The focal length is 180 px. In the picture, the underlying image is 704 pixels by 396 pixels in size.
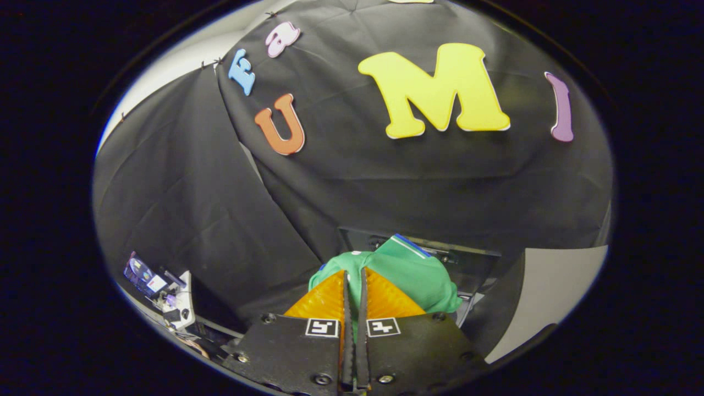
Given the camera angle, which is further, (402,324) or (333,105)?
(333,105)

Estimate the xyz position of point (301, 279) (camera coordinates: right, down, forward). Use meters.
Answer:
(-0.438, 0.712, 1.224)

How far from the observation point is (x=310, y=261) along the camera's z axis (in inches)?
49.06

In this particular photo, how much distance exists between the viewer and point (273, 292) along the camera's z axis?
110.9 centimetres

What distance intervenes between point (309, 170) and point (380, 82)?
55.2 cm

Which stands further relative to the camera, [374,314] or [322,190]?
[322,190]

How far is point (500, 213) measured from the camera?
486mm

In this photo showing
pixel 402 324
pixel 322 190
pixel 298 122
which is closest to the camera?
pixel 402 324

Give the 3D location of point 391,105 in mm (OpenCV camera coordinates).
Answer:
(97, -310, 430)

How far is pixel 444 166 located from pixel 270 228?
41.03 inches

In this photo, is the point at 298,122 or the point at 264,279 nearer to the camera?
the point at 298,122

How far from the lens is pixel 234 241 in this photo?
2.985ft

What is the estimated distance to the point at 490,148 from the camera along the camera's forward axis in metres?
0.388

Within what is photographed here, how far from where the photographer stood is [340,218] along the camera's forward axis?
93.6cm

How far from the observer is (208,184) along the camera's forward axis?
762 millimetres

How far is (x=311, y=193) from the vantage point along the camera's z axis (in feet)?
2.922

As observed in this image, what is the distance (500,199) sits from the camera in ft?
1.518

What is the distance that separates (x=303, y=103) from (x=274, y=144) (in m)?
0.315

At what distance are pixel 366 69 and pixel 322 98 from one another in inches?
7.96

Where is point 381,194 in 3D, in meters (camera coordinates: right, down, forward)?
(0.099, -0.026, 0.705)

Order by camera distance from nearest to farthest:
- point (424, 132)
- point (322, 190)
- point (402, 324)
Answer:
point (402, 324) < point (424, 132) < point (322, 190)

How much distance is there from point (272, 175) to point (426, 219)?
2.964 feet

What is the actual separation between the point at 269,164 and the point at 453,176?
35.36 inches
